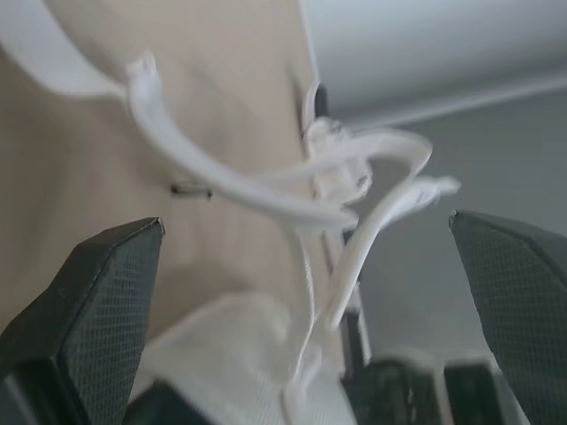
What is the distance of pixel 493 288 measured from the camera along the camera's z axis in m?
0.084

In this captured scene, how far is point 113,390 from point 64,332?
0.018 meters

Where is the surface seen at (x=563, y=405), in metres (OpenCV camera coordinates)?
(0.044, 0.031, 0.066)

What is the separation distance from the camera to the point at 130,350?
0.077 m

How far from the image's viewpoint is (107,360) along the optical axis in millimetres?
67

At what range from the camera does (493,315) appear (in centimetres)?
8.4

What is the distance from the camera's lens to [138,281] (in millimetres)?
83

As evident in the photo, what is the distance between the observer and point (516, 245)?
0.250ft

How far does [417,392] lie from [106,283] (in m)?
0.244

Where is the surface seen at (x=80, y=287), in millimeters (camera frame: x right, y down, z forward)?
(-32, 12, 63)

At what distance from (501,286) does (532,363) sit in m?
0.015

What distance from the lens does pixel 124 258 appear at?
0.075 meters

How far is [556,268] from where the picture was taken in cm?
6.7

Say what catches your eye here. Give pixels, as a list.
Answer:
- thin white heel straps (219, 179)
